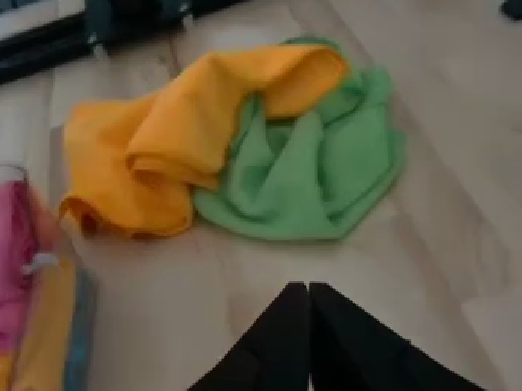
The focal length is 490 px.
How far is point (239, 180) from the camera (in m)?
0.369
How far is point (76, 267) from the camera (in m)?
0.339
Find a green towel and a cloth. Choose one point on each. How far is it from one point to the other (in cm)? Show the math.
Green towel: pixel (312, 169), depth ~ 34.5 cm
Cloth: pixel (146, 145), depth ~ 34.8 cm
Difference across the image ~ 11.8 cm
Depth difference = 34.8 - 34.5 = 0.3 cm
Straight-line distance = sqrt(difference across the image**2 + depth difference**2) = sqrt(11.8**2 + 0.3**2) = 11.8 cm
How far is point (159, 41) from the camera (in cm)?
56.6
